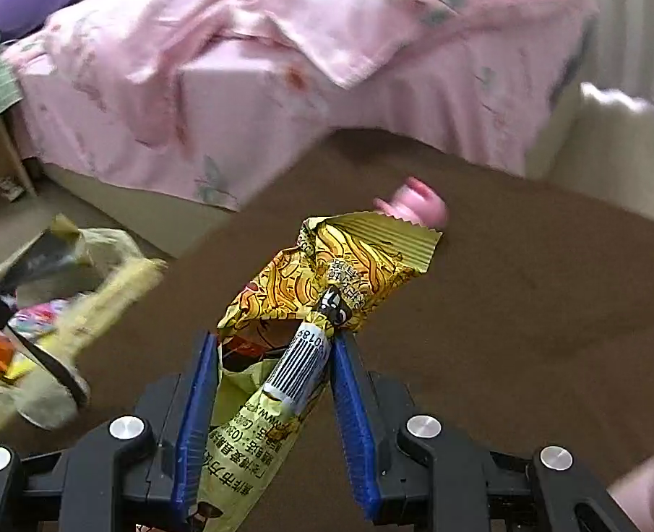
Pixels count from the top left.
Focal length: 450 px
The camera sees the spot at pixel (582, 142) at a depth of 1387 mm.
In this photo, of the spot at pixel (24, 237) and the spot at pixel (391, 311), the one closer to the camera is the spot at pixel (391, 311).
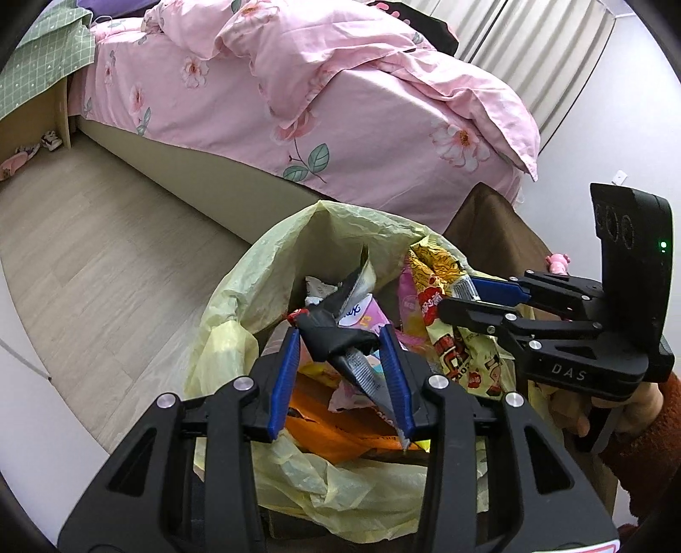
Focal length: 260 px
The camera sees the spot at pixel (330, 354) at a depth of 111 mm.
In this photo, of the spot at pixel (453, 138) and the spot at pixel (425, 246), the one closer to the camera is the spot at pixel (425, 246).
